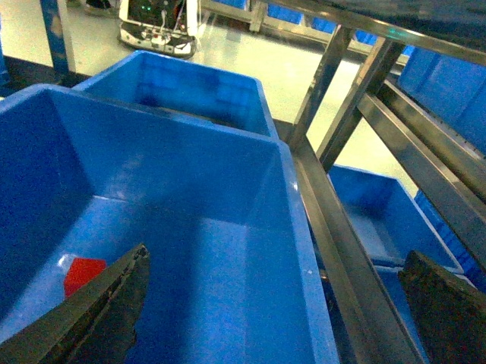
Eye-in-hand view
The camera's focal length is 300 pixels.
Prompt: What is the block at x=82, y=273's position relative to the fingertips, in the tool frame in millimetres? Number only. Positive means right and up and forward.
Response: -203, -187, 169

